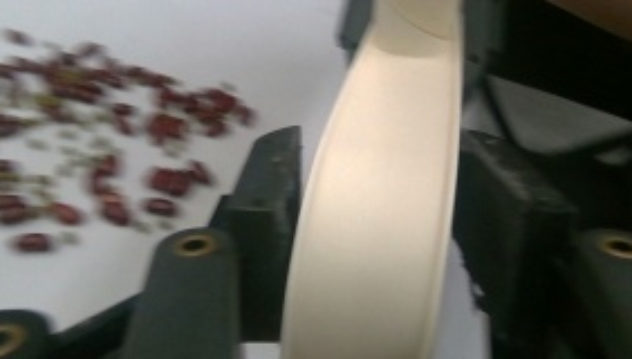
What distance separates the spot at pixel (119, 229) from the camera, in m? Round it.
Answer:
0.22 m
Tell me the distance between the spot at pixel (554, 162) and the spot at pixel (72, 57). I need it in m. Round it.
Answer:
0.32 m
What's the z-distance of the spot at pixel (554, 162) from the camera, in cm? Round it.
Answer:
32 cm
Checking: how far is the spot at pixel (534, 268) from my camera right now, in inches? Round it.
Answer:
3 in
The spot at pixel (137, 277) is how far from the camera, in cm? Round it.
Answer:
21 cm
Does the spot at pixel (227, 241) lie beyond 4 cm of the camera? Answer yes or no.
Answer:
yes
